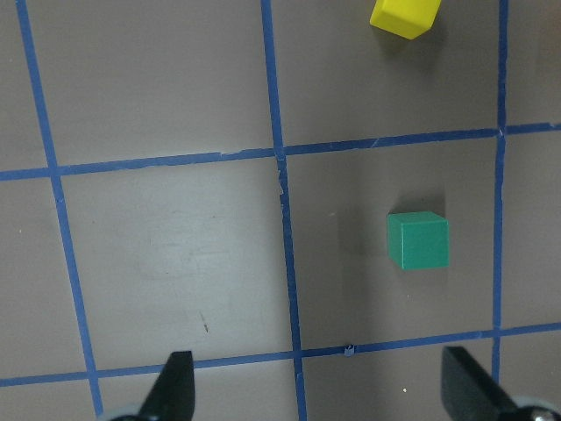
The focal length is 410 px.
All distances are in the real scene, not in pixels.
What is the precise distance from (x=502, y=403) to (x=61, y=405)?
518 millimetres

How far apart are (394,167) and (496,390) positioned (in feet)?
1.14

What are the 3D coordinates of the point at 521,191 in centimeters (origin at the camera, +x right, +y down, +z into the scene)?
(26.5, -2.3, 45.2)

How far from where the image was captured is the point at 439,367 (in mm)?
490

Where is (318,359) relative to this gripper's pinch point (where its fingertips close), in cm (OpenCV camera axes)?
(3.0, 11.6, 32.0)

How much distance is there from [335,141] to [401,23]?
0.416ft

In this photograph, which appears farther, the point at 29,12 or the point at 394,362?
the point at 394,362

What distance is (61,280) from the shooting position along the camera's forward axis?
0.45 meters

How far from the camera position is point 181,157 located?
42.8 cm

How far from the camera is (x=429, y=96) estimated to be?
42.8 cm

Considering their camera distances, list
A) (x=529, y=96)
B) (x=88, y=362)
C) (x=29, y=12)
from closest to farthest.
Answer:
(x=29, y=12) < (x=529, y=96) < (x=88, y=362)

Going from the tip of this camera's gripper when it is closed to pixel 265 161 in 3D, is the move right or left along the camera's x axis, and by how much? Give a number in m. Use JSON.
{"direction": "left", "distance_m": 0.031}

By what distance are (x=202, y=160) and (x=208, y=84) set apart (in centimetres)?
7.7

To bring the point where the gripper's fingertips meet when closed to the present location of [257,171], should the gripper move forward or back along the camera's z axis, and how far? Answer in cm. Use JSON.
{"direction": "forward", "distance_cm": 27.4}

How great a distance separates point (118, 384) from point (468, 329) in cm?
41.7

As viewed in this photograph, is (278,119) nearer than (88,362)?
Yes

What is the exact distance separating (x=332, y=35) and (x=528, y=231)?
0.31 metres

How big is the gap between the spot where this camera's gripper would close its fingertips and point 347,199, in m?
0.30

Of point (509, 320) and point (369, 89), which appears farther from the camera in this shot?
point (509, 320)

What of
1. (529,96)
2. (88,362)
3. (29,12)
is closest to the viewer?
(29,12)

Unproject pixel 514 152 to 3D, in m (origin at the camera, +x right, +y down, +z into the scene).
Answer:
(0.252, -0.065, 0.443)

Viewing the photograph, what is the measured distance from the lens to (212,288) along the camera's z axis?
1.501ft

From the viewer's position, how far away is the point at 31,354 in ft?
1.52

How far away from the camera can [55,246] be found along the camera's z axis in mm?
440

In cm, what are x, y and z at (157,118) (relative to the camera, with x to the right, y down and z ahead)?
(-12.9, -9.6, 41.9)

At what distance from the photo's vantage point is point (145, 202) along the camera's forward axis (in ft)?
1.43

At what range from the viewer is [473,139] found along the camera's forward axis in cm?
43.8
